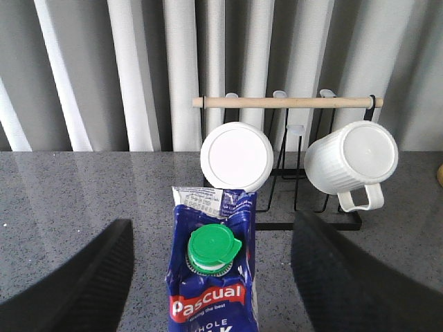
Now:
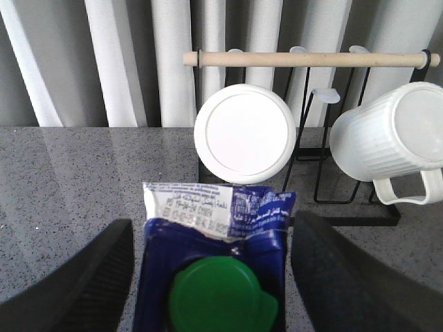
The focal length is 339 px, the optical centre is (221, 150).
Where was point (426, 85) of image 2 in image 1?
[367, 123]
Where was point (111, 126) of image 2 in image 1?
[132, 150]
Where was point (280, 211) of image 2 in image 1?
[247, 202]
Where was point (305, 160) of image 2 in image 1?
[290, 179]
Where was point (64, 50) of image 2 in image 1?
[98, 91]
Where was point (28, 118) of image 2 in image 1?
[63, 144]
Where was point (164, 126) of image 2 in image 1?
[175, 150]
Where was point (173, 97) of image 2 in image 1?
[183, 127]
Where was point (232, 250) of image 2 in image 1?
[221, 223]
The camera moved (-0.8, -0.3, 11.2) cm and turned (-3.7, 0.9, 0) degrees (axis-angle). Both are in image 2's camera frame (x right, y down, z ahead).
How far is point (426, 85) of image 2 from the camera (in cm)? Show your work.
Same point in image 1: (367, 123)
Lens distortion: small
Corrected for the turn = (367, 123) rotated by (3.7, -0.9, 0) degrees = (362, 101)
Shift in x = 362 - 426 = -64 px
Pixels from centre = 362 - 221 = 141 px
Depth = (focal length * move right - pixels from centre * move ahead) / shift = (339 * (-0.8) - 141 * 11.2) / (-64) = (-271.2 - 1579.2) / (-64) = -1850.4 / (-64) = 28.9 cm
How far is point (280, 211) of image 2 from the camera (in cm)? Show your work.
Same point in image 1: (247, 202)
Lens distortion: small
Corrected for the turn = (247, 202) rotated by (3.7, -0.9, 0) degrees = (241, 180)
Shift in x = 241 - 280 = -39 px
Pixels from centre = 241 - 221 = 20 px
Depth = (focal length * move right - pixels from centre * move ahead) / shift = (339 * (-0.8) - 20 * 11.2) / (-39) = (-271.2 - 224) / (-39) = -495.2 / (-39) = 12.7 cm
